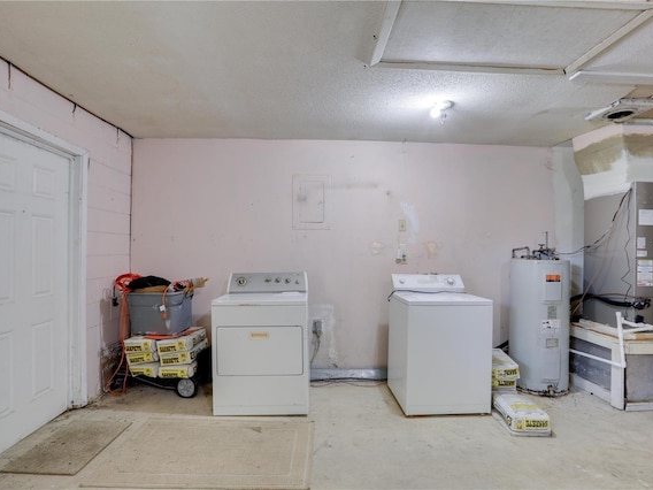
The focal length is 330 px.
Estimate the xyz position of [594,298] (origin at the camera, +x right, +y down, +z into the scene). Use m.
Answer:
(2.46, 0.49, 3.04)

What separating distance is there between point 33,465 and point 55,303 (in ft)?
3.36

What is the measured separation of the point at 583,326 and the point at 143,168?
4.37m

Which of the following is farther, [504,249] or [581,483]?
[504,249]

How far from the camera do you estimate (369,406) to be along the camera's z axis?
2676mm

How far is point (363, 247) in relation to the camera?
330 centimetres

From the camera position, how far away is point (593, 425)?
7.85ft

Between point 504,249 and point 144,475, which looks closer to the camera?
point 144,475

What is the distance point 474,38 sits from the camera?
1.65 metres

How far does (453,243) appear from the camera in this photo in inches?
132

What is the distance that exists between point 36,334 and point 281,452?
1.82 m

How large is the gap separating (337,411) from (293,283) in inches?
43.8

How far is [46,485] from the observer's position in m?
1.75

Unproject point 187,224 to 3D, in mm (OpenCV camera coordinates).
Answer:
(-1355, -197, 3246)

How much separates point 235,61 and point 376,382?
288 cm

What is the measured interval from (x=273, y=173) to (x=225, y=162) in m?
0.47

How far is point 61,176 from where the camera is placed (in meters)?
2.46

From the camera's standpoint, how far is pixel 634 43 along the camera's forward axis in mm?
1679

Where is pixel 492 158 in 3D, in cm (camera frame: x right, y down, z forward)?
(170, -89, 339)

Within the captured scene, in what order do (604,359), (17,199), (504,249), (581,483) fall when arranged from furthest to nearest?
(504,249) > (604,359) > (17,199) > (581,483)

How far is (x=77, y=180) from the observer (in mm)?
2545

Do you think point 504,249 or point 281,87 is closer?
point 281,87

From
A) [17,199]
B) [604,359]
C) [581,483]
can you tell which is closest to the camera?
[581,483]
